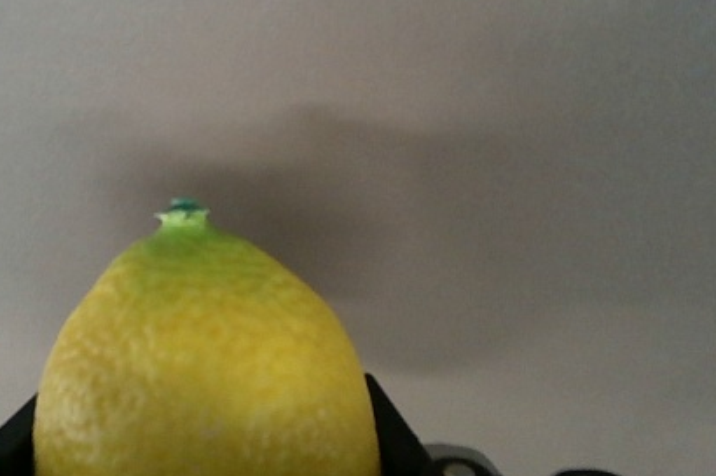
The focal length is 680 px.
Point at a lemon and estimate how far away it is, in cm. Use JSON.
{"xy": [206, 426], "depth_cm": 9.9}
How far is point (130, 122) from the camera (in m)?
0.166
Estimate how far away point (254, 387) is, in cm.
10.3
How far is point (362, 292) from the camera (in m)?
0.186
